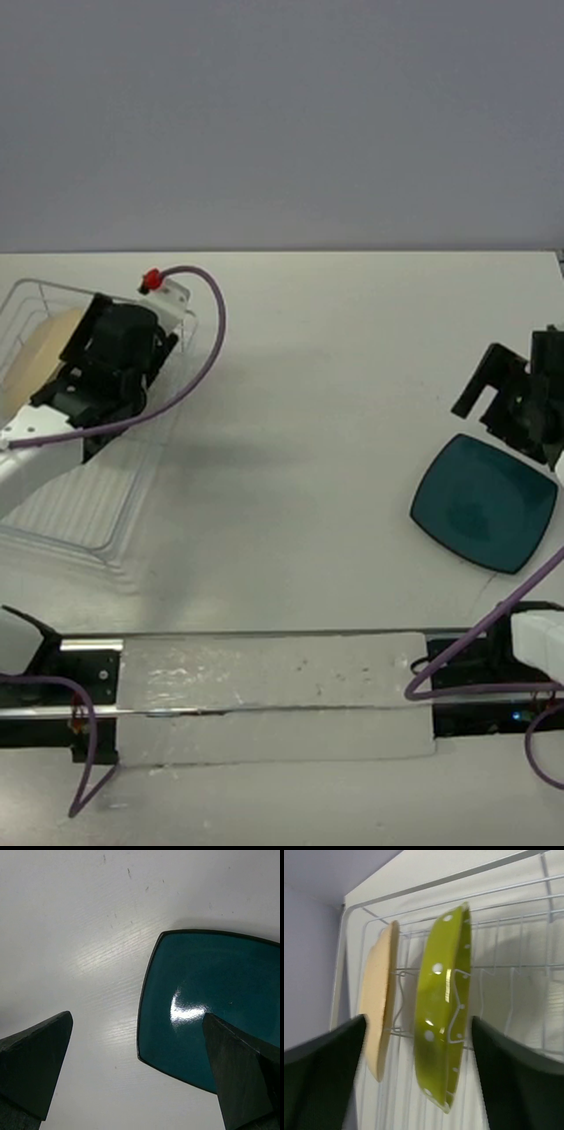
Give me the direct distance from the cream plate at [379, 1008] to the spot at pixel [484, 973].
Estimated: 170 mm.
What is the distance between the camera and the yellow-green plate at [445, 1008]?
I'd estimate 142 mm.
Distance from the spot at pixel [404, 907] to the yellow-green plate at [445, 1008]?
I get 341 mm.
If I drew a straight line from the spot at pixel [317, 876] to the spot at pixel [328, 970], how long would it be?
Just about 213 mm.
